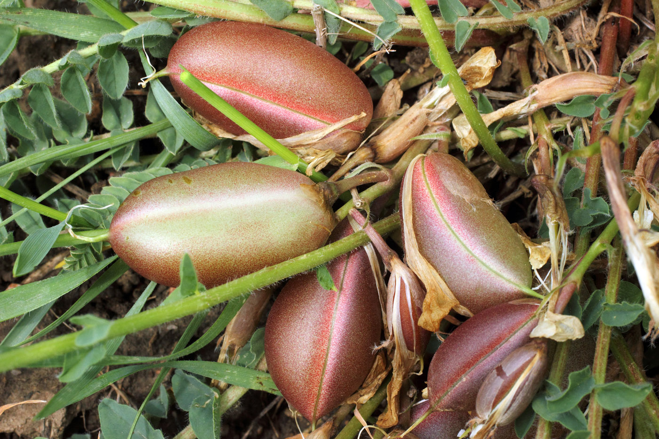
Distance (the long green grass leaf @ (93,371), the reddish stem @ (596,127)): 66mm
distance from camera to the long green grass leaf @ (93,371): 85mm
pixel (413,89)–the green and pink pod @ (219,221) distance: 43mm
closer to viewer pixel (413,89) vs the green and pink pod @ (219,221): the green and pink pod @ (219,221)
